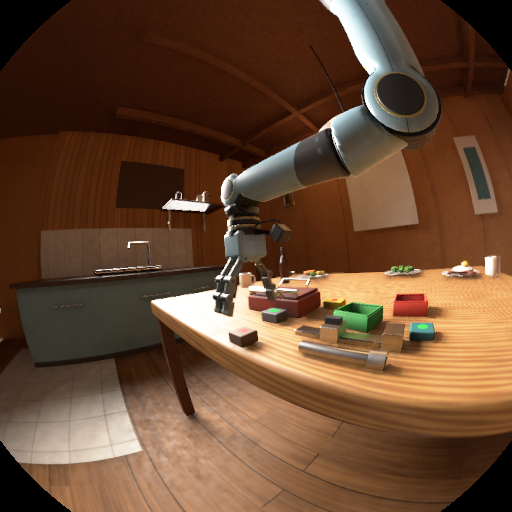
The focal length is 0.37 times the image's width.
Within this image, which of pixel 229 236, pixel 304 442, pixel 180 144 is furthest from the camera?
pixel 180 144

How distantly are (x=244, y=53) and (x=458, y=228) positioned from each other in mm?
3643

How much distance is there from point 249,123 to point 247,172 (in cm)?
344.8

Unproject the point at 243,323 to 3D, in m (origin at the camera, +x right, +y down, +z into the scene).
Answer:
(-0.036, 0.194, 0.523)

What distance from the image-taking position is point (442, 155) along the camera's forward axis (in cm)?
155.7

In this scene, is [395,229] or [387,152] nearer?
[387,152]

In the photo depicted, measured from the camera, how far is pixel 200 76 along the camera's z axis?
5.393 ft

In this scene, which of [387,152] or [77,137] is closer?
[387,152]

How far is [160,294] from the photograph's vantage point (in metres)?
1.922

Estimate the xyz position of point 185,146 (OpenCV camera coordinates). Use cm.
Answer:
(-148.0, -229.8, 334.5)

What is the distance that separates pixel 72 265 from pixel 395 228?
483.3 centimetres

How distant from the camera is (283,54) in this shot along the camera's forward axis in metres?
1.368

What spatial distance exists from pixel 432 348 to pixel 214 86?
318.9 cm

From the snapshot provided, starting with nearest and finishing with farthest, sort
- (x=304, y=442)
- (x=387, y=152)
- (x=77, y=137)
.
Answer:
1. (x=387, y=152)
2. (x=304, y=442)
3. (x=77, y=137)

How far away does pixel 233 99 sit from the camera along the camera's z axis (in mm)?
2219

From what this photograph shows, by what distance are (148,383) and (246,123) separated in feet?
12.951

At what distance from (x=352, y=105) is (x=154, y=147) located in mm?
3687

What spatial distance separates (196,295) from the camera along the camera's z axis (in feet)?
3.381

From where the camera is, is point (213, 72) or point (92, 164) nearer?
point (213, 72)

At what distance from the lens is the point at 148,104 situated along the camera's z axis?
1.909 m

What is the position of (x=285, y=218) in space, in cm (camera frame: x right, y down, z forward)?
(60.9, -77.4, 384.2)

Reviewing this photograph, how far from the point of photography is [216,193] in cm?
387.2

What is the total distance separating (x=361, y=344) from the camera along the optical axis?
11.62 inches
